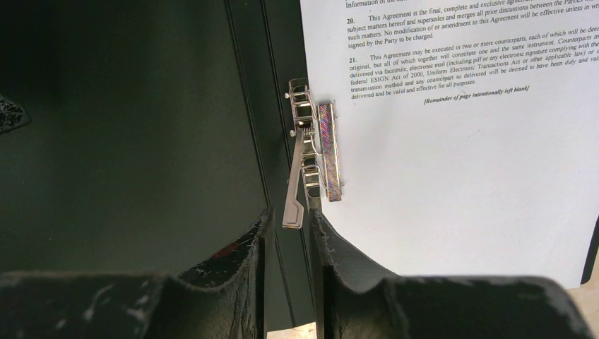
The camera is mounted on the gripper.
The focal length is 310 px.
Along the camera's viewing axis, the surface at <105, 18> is 0.174 m out.
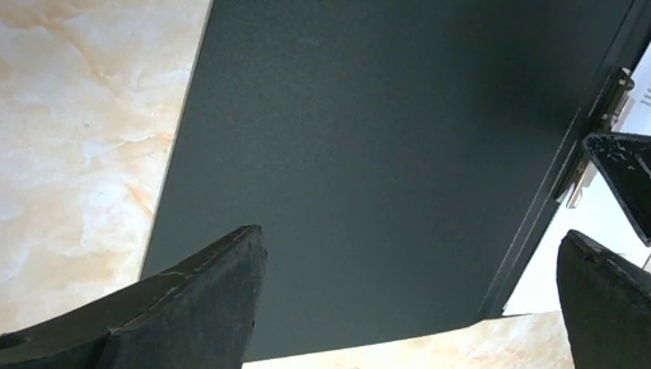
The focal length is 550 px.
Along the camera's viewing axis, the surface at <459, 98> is 0.273 m out.
